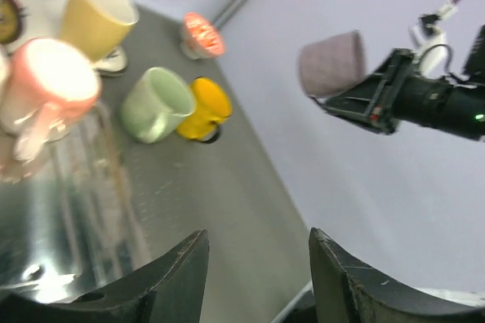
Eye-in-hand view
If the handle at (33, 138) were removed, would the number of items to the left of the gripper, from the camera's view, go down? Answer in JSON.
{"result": "yes"}
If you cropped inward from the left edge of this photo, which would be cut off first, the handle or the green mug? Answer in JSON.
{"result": "the handle"}
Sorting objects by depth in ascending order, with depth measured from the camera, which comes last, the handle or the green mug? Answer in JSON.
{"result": "the green mug"}
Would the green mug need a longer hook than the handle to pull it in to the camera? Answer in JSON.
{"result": "yes"}
